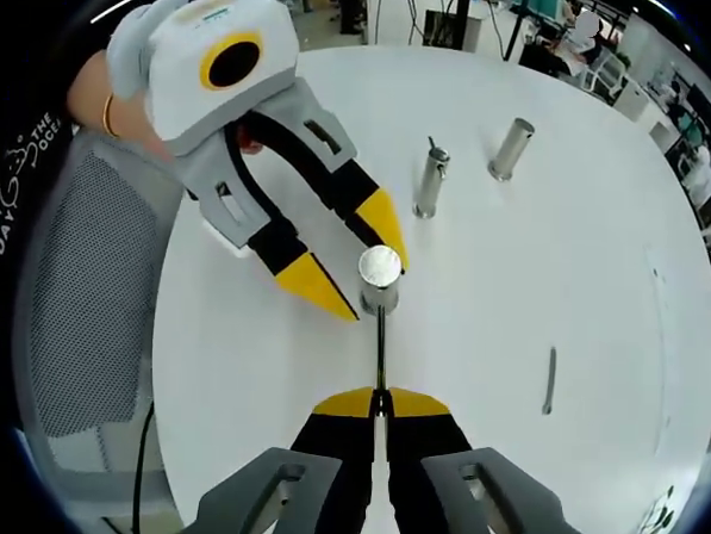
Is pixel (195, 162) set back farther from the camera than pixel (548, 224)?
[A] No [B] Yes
A
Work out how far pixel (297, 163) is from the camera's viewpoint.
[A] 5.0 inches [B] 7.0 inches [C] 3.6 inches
A
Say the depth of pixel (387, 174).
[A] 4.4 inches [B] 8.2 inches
B
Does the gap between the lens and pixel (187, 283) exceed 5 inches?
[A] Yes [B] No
A
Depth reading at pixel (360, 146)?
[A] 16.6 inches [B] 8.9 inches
B
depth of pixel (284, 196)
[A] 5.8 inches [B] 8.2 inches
B
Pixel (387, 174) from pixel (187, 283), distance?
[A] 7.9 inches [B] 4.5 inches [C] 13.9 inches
A
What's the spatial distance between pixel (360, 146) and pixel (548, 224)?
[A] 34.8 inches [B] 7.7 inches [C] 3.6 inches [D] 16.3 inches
B
